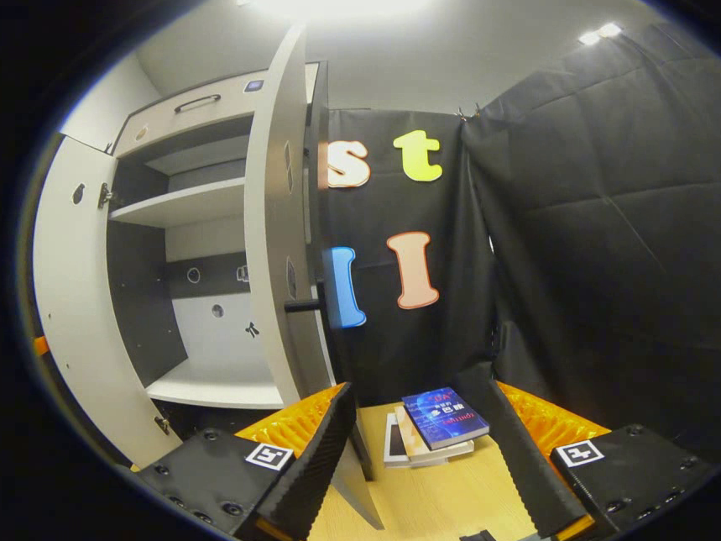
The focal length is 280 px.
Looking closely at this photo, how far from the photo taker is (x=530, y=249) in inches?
28.37

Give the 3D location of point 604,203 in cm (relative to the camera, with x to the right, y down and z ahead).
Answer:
(53.6, -18.1, 39.9)

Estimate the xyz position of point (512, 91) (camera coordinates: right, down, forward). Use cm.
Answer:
(48.7, -74.0, 64.0)

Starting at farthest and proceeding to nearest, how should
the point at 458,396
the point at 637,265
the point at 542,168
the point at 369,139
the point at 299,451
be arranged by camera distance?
the point at 369,139 → the point at 458,396 → the point at 542,168 → the point at 637,265 → the point at 299,451

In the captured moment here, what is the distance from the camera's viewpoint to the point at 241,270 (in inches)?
30.00

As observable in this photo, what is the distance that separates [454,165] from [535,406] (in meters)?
1.137

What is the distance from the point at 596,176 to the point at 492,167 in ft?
1.513

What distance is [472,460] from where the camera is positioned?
1.691 feet

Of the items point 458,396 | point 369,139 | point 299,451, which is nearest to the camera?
point 299,451

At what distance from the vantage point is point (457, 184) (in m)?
1.017

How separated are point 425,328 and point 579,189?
0.784m

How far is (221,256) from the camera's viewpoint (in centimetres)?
75.0

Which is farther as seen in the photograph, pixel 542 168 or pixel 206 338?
pixel 206 338

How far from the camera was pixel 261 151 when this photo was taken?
0.159 metres

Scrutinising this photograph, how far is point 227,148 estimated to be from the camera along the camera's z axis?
499 mm

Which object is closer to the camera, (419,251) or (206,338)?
(206,338)

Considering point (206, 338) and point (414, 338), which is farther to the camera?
point (414, 338)

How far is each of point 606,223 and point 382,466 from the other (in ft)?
3.019

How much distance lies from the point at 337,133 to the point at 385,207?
1.372 ft

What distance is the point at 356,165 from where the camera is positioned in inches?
38.29

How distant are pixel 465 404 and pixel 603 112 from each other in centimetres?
98.4

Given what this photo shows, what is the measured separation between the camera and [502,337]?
91.6 centimetres

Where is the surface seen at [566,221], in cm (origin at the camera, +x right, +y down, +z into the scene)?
(51.8, -15.0, 52.9)
